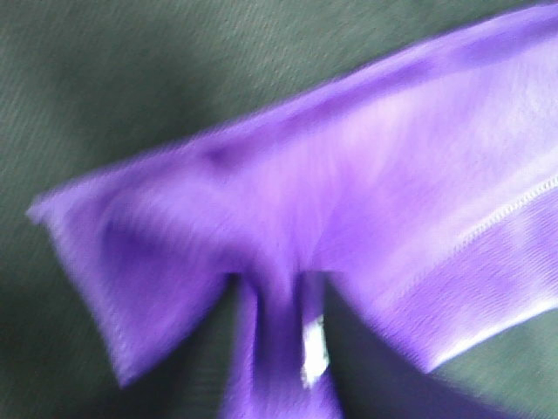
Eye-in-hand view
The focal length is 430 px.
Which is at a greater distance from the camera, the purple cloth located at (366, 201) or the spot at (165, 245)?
the purple cloth located at (366, 201)
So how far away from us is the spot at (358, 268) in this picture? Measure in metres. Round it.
0.17 m
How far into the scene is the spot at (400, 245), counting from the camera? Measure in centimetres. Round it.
18 cm
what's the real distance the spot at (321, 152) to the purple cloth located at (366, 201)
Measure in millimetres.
28 mm
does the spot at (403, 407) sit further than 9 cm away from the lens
no
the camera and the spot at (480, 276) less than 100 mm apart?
no
